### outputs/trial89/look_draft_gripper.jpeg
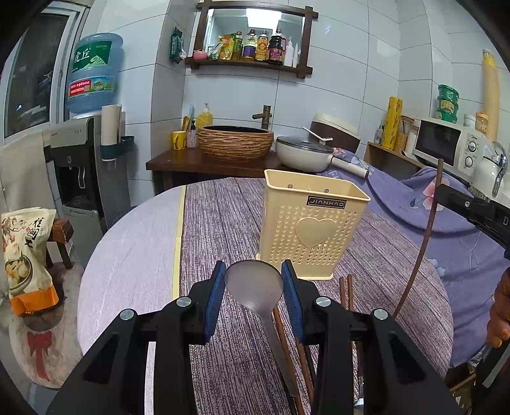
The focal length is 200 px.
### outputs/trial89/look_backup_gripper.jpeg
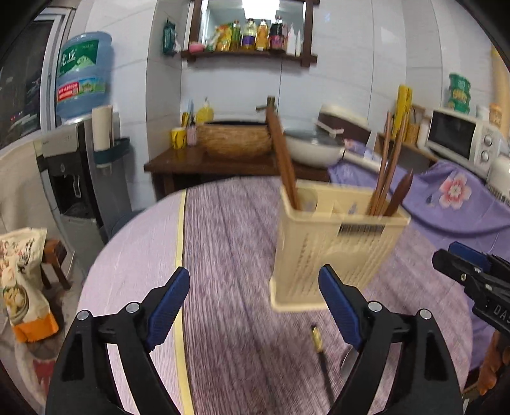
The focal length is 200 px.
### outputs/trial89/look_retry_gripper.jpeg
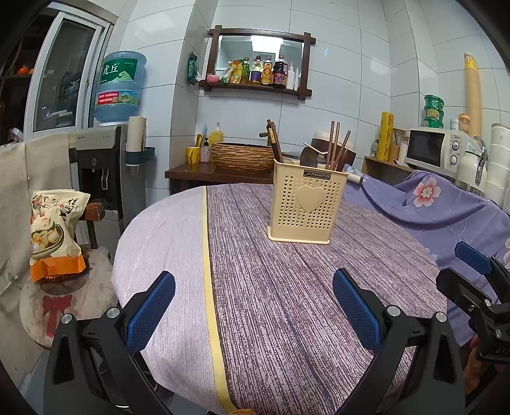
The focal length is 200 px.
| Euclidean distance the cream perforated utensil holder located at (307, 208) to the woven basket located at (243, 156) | 0.651 metres |
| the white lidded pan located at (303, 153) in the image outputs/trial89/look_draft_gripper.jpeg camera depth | 0.791 metres |
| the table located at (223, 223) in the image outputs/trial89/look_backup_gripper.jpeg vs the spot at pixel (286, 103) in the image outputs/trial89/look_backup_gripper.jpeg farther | the spot at pixel (286, 103) in the image outputs/trial89/look_backup_gripper.jpeg |
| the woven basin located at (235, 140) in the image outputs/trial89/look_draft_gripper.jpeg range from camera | 0.784 metres |
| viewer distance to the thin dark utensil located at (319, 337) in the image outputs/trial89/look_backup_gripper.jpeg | 0.201 metres |
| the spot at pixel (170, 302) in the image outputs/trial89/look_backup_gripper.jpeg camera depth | 0.082 metres |
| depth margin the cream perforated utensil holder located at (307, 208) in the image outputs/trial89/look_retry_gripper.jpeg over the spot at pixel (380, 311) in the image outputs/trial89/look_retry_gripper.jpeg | 0.297 metres |
